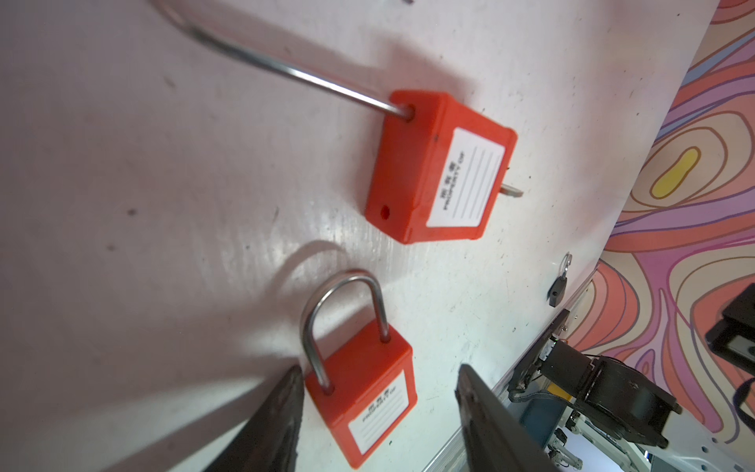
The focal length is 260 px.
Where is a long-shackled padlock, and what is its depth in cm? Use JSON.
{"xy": [360, 384], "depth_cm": 9.7}
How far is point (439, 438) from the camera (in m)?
0.258
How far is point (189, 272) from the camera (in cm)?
6.0
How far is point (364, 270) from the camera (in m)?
0.098
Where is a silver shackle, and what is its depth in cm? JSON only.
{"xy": [355, 274], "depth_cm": 9.4}
